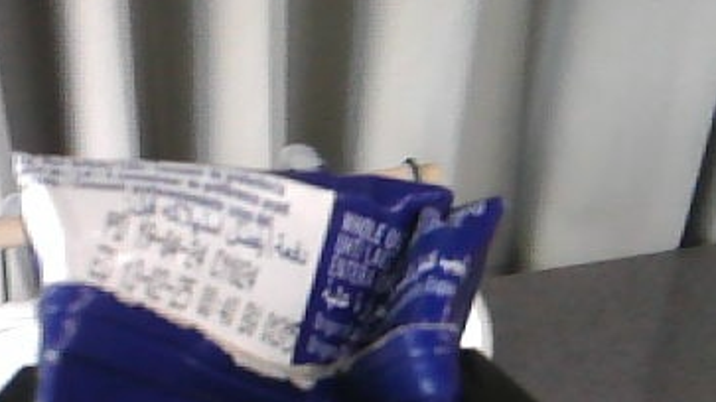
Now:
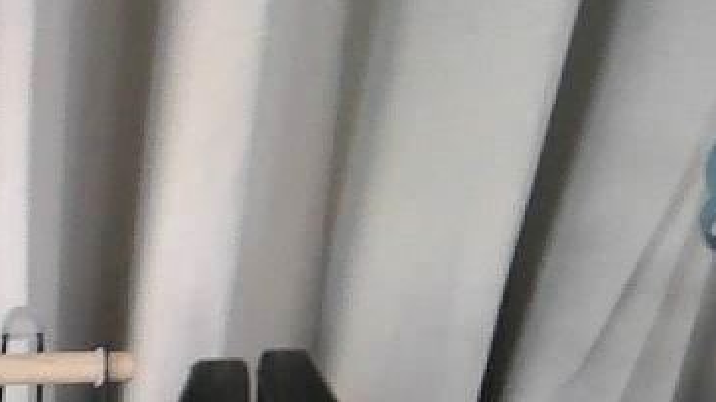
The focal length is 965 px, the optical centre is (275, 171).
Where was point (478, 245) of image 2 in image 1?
[698, 43]
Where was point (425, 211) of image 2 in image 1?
[644, 16]
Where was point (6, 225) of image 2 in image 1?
[258, 73]
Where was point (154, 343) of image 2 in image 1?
hidden
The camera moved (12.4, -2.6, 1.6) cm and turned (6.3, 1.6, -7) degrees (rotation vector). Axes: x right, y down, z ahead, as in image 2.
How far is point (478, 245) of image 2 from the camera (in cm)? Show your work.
Same point in image 1: (698, 43)
Lens distortion: small
With the camera's turn undone = (698, 43) rotated by (-6.3, -1.6, 7) degrees = (670, 200)
Shift in x = 670 − 478 = 192 px
Pixels from centre = 670 − 275 = 395 px
Depth = (focal length × move right − pixels from centre × move ahead) ÷ shift = (965 × 12.4 − 395 × 1.6) ÷ 192 = (11966 − 632) ÷ 192 = 11334 ÷ 192 = 59.0 cm
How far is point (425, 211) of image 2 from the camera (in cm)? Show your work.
Same point in image 1: (644, 16)
Lens distortion: small
With the camera's turn undone = (644, 16) rotated by (-6.3, -1.6, 7) degrees = (620, 168)
Shift in x = 620 − 425 = 195 px
Pixels from centre = 620 − 275 = 345 px
Depth = (focal length × move right − pixels from centre × move ahead) ÷ shift = (965 × 12.4 − 345 × 1.6) ÷ 195 = (11966 − 552) ÷ 195 = 11414 ÷ 195 = 58.5 cm
